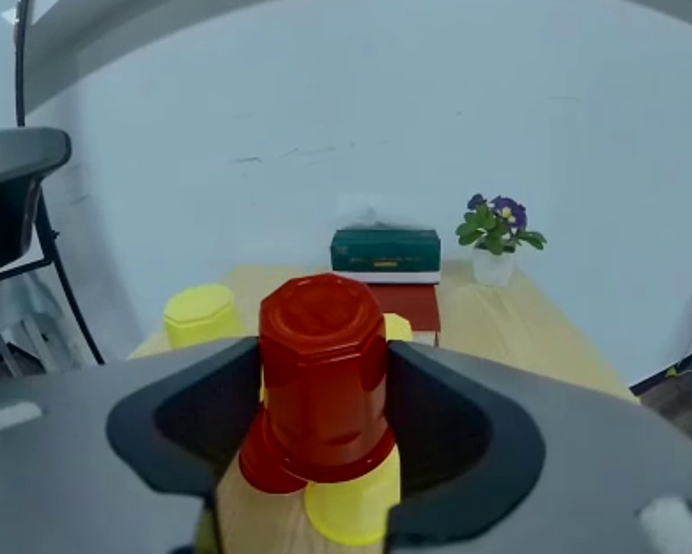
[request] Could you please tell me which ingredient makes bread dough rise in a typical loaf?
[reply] Yeast.
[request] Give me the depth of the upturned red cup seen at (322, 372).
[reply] Looks like 0.085 m.
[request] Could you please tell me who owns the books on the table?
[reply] Can't tell from the photo.
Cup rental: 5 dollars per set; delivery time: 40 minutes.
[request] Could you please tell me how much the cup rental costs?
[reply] The cup rental costs 5 dollars per set.
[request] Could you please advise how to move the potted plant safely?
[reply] Hold the pot, not the flowers.
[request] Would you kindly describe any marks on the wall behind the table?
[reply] The pale wall has a few faint scuffs and scratches.
